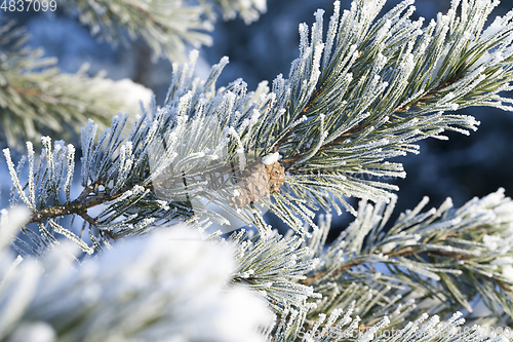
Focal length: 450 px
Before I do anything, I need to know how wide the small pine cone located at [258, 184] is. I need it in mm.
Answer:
In reality, the small pine cone located at [258, 184] is 23 mm wide.
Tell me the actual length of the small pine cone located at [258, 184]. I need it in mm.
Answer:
Tip to tip, the small pine cone located at [258, 184] measures about 43 mm.
